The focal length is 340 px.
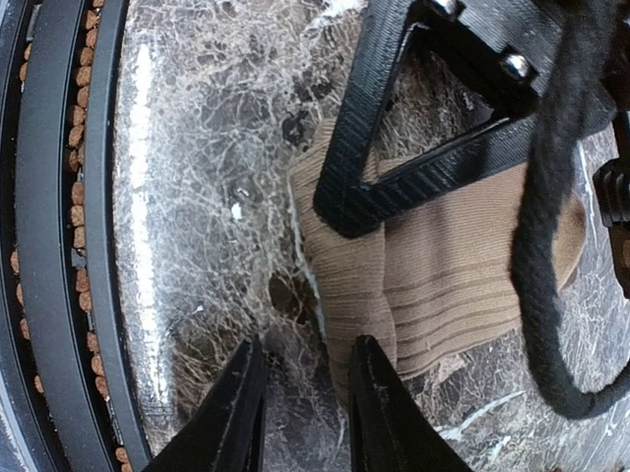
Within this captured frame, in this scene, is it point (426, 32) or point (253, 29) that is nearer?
point (426, 32)

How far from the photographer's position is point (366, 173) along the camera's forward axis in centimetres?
8.9

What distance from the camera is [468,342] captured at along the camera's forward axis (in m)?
0.121

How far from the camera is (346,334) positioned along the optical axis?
102 mm

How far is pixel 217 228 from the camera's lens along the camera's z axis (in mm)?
106

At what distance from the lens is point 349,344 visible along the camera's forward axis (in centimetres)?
10.2

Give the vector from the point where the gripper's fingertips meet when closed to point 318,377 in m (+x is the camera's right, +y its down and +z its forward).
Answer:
(0.004, 0.021, 0.035)

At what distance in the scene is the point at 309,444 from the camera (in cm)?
11.7

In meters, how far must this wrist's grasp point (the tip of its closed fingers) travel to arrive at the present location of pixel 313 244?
0.036

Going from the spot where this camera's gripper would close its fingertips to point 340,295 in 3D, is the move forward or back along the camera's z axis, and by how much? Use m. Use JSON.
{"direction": "forward", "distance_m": 0.021}

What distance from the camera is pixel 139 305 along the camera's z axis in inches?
3.98

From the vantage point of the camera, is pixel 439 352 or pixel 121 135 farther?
pixel 439 352

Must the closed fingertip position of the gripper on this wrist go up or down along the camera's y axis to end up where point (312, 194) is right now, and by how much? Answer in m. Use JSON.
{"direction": "up", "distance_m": 0.043}

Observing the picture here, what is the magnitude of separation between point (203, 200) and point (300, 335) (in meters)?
0.056

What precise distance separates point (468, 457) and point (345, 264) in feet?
0.447

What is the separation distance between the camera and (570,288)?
146 millimetres

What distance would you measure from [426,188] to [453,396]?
104mm

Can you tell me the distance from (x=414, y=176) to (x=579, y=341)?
17.6cm

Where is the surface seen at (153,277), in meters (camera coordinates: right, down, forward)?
(-0.050, 0.013, 0.102)

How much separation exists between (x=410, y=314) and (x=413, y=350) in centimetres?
1.5

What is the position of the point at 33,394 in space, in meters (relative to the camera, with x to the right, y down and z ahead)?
(-0.108, 0.063, 0.093)

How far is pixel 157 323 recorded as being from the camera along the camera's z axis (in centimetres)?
10.3

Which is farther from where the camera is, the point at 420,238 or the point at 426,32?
the point at 420,238

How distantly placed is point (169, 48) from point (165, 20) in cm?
1.3

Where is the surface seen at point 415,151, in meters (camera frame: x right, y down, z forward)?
(0.041, -0.032, 0.119)
